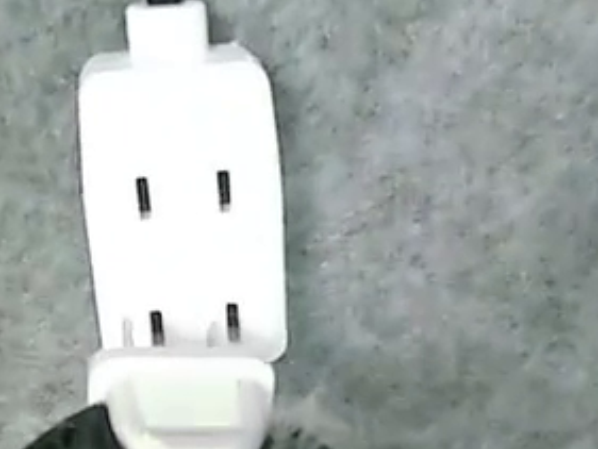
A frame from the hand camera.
Looking at the point at column 454, row 373 and the white outlet block at pixel column 184, row 222, the one further back is the point at column 454, row 373.
Straight-line distance, the white two-prong plug at pixel column 184, row 420 to the white outlet block at pixel column 184, row 222: 3.5 centimetres.
The extra depth of the point at column 503, row 350 over the point at column 124, row 41 is 3.0 centimetres.
Measured from the camera, the white two-prong plug at pixel column 184, row 420 is 12.3 centimetres away.
The distance between the lens and the point at column 39, row 398 is 17.3 centimetres.
The range from the camera to the point at column 577, row 41 is 16.6 centimetres.
From the point at column 428, row 339 to the point at column 175, row 62 it is 7.3 centimetres.
Measured from the camera, the point at column 175, row 62 is 14.3 centimetres away.
